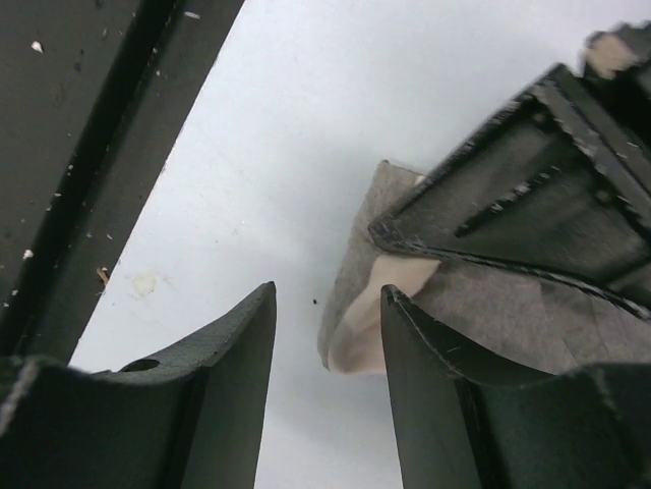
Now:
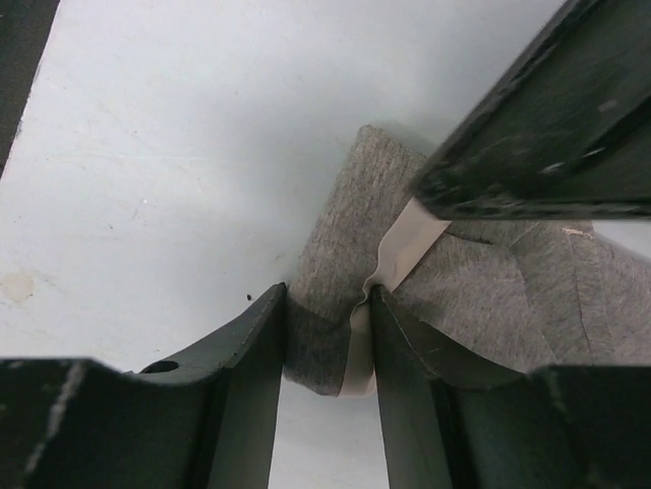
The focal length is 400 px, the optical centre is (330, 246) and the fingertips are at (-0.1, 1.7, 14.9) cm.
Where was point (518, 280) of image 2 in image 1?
[536, 287]
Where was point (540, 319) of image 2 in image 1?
[560, 327]
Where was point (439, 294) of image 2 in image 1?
[471, 304]
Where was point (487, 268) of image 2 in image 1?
[511, 277]
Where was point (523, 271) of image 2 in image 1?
[540, 281]
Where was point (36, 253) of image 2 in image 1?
[160, 258]
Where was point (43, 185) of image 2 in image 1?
[173, 208]
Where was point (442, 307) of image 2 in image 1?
[474, 314]
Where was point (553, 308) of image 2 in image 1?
[571, 318]
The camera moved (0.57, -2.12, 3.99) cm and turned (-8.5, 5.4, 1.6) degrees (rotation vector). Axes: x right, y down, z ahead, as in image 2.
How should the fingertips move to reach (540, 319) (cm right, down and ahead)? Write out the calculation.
Match in image 1: (560, 327)
Lens distortion: small
Corrected for the turn = (560, 327) rotated by (8.5, -5.4, -1.6) degrees = (510, 259)
Shift in y = 259 - 319 = -60 px
Pixels from centre = 259 - 246 = 13 px
Depth = (focal length * move down - pixels from centre * move ahead) / shift = (400 * (-2.12) - 13 * 3.99) / (-60) = (-848 - 51.87) / (-60) = -899.87 / (-60) = 15.0 cm
Right of the camera = (x - centre x) * depth / focal length = (540 - 330) * 15.0 / 400 = 7.9 cm
Down from the camera = (y - centre y) * depth / focal length = (319 - 246) * 15.0 / 400 = 2.7 cm
From the fingertips = (right, down, depth) - fingertips = (7.9, 2.7, 15.0) - (-0.1, 1.7, 14.9) = (8.0, 1.0, 0.1) cm
If I closed now, would that point be between the fingertips? no
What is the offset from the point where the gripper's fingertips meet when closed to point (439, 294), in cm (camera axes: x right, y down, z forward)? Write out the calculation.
Match in image 1: (471, 304)
Lens distortion: small
Corrected for the turn = (471, 304) rotated by (8.5, -5.4, -1.6) degrees = (429, 240)
Shift in y = 240 - 294 = -54 px
Pixels from centre = 240 - 246 = -6 px
Depth = (focal length * move down - pixels from centre * move ahead) / shift = (400 * (-2.12) - (-6) * 3.99) / (-54) = (-848 - (-23.94)) / (-54) = -824.06 / (-54) = 15.3 cm
Right of the camera = (x - centre x) * depth / focal length = (439 - 330) * 15.3 / 400 = 4.2 cm
Down from the camera = (y - centre y) * depth / focal length = (294 - 246) * 15.3 / 400 = 1.8 cm
From the fingertips = (right, down, depth) - fingertips = (4.2, 1.8, 15.3) - (-0.1, 1.7, 14.9) = (4.3, 0.1, 0.4) cm
If I closed now, would that point be between the fingertips? maybe
